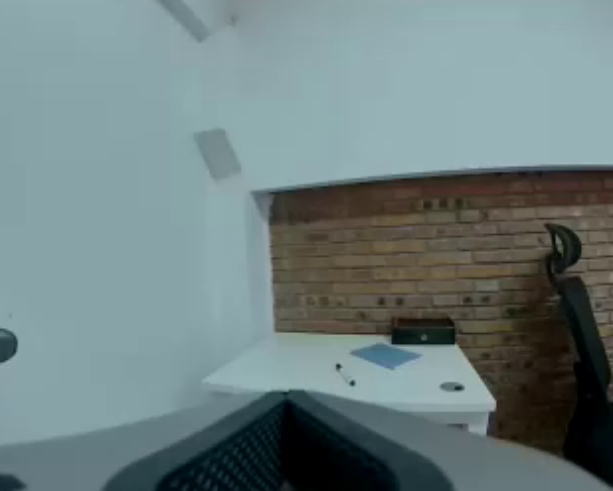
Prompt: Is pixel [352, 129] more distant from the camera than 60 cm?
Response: yep

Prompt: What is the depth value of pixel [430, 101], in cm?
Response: It's roughly 108.8 cm from the lens.

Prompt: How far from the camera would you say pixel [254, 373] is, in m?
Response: 0.888 m from the camera.

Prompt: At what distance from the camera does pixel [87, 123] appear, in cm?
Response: It's about 67.9 cm away.

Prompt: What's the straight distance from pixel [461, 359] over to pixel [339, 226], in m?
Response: About 0.733 m, straight-line.

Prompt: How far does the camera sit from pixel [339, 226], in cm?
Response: I'd estimate 132.8 cm.

